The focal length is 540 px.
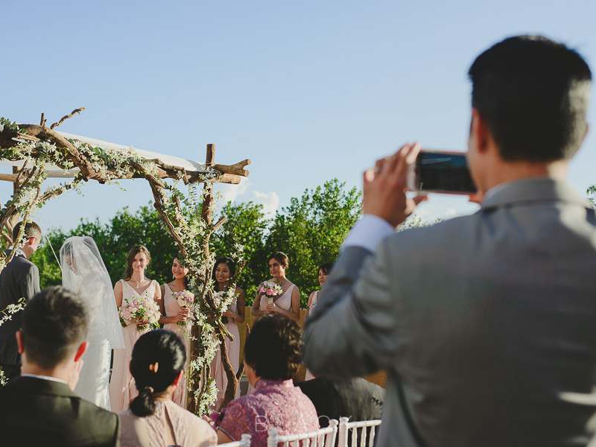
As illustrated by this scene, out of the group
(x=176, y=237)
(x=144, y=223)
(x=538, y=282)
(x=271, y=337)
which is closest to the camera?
(x=538, y=282)

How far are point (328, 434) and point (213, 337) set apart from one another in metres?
4.17

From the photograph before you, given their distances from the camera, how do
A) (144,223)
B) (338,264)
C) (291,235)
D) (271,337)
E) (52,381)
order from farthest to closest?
(144,223)
(291,235)
(271,337)
(52,381)
(338,264)

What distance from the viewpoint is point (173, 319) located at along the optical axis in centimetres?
740

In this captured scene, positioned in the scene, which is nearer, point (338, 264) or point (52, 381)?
point (338, 264)

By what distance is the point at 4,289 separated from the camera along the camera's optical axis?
19.1 feet

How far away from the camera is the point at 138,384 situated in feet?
8.89

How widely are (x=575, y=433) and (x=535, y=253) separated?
0.30 meters

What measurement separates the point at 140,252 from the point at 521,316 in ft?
22.6

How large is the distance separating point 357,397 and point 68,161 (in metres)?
3.71

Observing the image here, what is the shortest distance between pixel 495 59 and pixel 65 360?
6.09 ft

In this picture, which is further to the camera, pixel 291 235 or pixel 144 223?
pixel 144 223

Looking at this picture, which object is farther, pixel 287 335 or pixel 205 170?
pixel 205 170

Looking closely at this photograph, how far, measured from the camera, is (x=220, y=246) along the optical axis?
2514 cm

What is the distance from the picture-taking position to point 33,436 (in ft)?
6.23

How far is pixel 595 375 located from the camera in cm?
90

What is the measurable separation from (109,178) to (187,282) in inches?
98.2

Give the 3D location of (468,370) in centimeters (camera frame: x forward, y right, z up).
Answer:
(88, 28, -24)

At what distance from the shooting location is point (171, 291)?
7.76m

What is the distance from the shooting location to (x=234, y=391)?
273 inches

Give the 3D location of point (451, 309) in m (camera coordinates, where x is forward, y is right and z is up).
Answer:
(0.89, 0.25, -0.14)

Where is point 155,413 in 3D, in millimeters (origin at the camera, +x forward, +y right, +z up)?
(2629, -689, -915)

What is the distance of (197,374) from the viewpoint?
667cm
